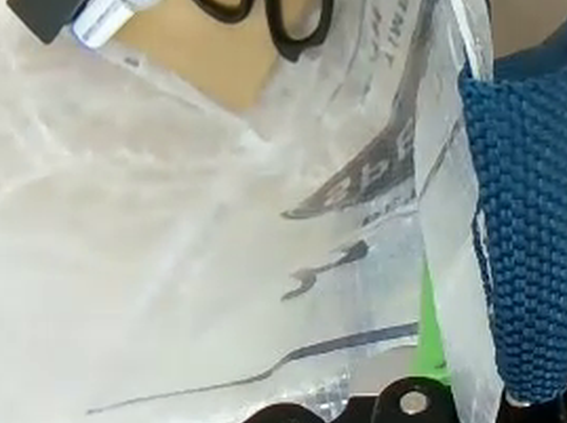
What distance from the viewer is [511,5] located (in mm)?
366

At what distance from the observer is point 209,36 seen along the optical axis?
0.27 metres

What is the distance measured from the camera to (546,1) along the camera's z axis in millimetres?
361

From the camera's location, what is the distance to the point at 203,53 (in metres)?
0.27
